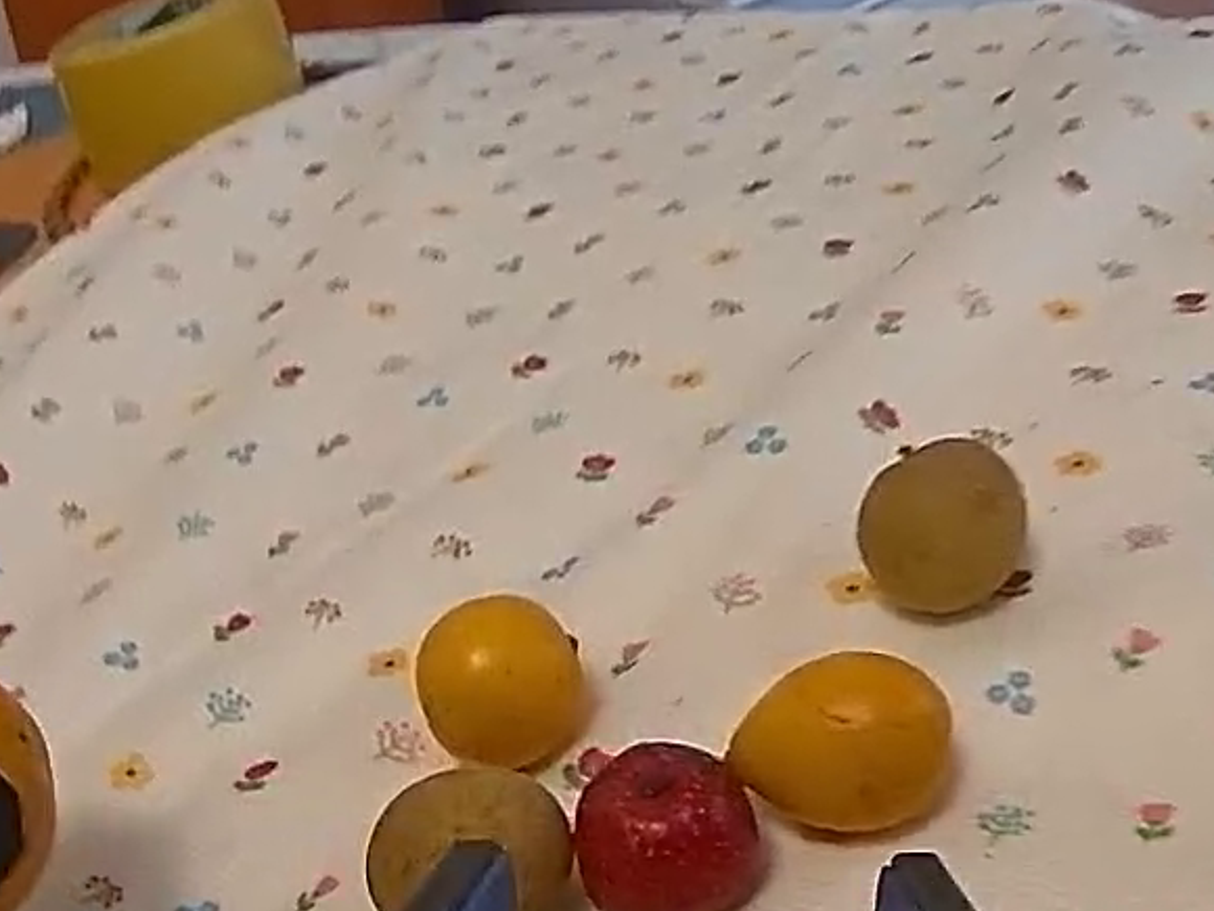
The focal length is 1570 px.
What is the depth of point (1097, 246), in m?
0.315
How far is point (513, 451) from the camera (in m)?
0.297
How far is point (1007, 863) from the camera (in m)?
0.197
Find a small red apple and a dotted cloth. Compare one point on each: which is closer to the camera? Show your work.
Small red apple: at (664, 821), depth ~ 19.2 cm
Dotted cloth: at (570, 310), depth ~ 34.2 cm
Depths: 19.2 < 34.2
Closer: small red apple
